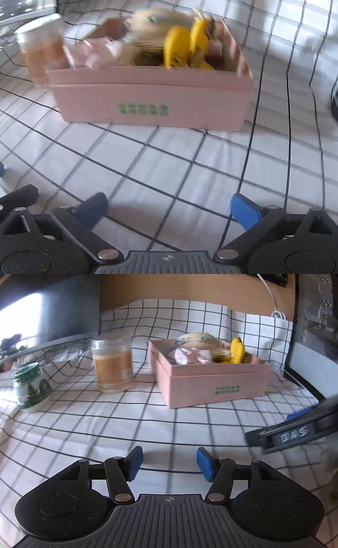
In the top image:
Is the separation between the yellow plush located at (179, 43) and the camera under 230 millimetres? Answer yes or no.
yes

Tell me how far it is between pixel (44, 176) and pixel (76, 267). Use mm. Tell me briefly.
The 3D distance between pixel (44, 176) and pixel (76, 267) comes to 147 millimetres.

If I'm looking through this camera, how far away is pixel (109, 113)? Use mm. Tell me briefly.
Looking through the camera, pixel (109, 113) is about 197 millimetres away.

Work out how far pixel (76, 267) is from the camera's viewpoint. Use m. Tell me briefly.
The depth of pixel (76, 267) is 0.045 metres.

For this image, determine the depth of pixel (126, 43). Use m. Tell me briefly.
Pixel (126, 43) sits 0.183 metres from the camera.

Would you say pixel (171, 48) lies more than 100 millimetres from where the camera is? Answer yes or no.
yes

